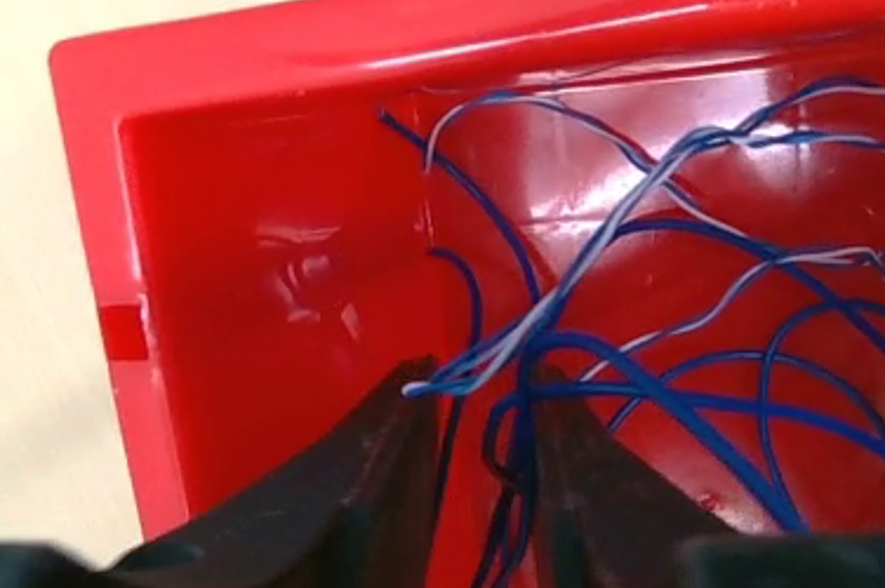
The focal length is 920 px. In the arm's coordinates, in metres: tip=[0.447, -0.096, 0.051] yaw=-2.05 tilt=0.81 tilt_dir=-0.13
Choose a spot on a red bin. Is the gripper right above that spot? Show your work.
Red bin: at (85, 90)
Where the gripper would land: (522, 352)
Error right in the picture ≈ -0.026 m
Error up in the picture ≈ 0.044 m
Picture right, in the arm's axes = (cos(yaw), sin(yaw)) = (cos(-2.05), sin(-2.05)) = (-0.461, -0.887)
Picture up, in the arm's axes = (-sin(yaw), cos(yaw)) = (0.887, -0.461)
Move = error right × picture right + error up × picture up = -0.026 × (-0.461, -0.887) + 0.044 × (0.887, -0.461) = (0.051, 0.003) m
Goal = tip + move = (0.447, -0.096) + (0.051, 0.003) = (0.498, -0.093) m
Length of the move = √(0.051² + 0.003²) = 0.051 m
Lined up (within 0.02 m)? 0.051 ≥ 0.02, so no
